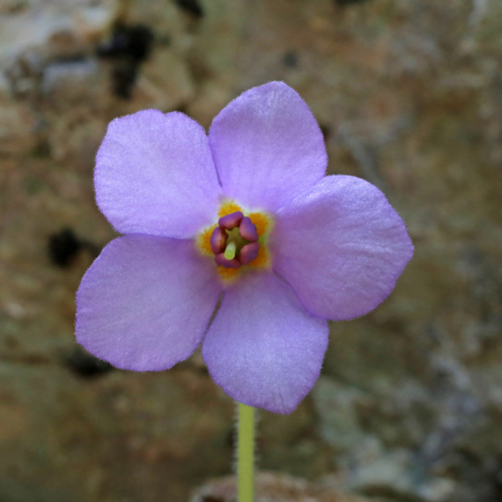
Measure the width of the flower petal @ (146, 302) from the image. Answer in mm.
12 millimetres
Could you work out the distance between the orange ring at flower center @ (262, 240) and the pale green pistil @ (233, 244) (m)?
0.004 metres
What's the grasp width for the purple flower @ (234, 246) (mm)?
29 millimetres
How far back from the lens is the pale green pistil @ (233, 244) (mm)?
81 millimetres
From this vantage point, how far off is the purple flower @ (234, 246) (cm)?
8.1 centimetres
